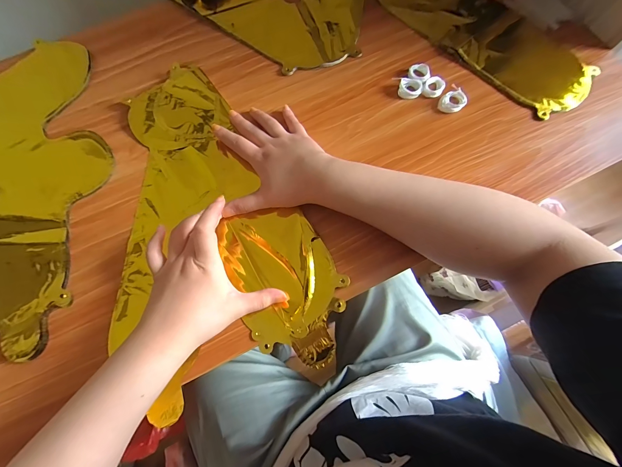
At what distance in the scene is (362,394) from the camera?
1.431 ft

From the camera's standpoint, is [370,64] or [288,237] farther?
[370,64]

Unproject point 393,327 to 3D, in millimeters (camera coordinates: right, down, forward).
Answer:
(144, 165, 497)

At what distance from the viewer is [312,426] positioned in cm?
42.4

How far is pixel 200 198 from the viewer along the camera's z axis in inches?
14.15

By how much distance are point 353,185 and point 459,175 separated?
0.158m

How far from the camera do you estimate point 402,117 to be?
0.387 m

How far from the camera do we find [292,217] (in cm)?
35.0

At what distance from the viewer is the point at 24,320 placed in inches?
12.51

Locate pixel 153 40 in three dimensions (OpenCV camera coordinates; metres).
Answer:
(-0.244, -0.300, 0.442)

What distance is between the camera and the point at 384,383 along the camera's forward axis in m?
0.445

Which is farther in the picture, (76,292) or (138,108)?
(138,108)

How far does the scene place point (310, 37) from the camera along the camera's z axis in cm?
42.1

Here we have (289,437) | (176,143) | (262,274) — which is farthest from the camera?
(289,437)

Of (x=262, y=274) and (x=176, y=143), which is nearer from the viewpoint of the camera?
(x=262, y=274)

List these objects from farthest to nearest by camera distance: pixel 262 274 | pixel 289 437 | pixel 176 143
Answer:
pixel 289 437 → pixel 176 143 → pixel 262 274

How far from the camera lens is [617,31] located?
1.260 feet

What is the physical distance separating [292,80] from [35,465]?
1.554ft

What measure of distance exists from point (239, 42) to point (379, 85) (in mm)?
222

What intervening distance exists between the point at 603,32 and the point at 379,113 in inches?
13.08

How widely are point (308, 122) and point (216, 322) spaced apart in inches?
10.83

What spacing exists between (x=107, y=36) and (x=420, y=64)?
478 millimetres

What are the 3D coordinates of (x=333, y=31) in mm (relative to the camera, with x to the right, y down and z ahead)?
(34, -303, 427)
